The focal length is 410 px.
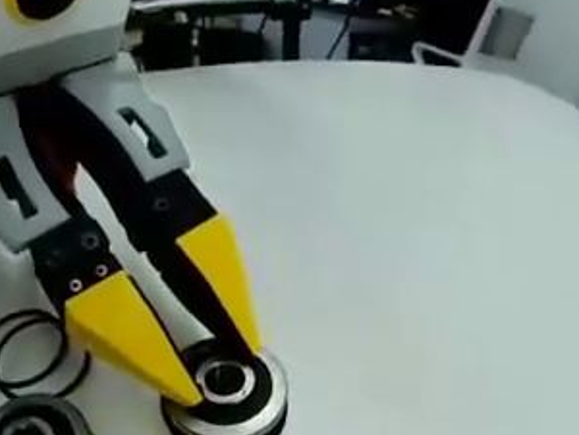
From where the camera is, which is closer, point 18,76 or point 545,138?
point 18,76

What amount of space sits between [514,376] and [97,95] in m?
0.207

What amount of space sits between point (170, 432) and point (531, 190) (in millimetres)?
326

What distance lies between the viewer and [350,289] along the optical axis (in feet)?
0.639

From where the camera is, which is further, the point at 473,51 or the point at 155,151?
the point at 473,51

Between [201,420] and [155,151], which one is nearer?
[201,420]

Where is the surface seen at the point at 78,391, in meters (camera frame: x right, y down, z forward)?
(-0.080, 0.067, 0.132)

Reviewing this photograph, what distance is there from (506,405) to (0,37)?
22.4cm

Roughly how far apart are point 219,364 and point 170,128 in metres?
0.085

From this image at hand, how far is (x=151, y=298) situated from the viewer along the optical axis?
177 mm

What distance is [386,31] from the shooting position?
1532 mm

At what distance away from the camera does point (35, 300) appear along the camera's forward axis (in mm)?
166

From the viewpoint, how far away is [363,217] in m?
0.246

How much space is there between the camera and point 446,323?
0.593 feet

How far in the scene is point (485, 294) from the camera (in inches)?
7.82

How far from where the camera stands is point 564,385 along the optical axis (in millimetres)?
151

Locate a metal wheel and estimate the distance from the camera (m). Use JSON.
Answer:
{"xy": [232, 397], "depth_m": 0.120}

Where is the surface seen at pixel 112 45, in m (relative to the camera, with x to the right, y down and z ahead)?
(-0.060, -0.062, 0.126)
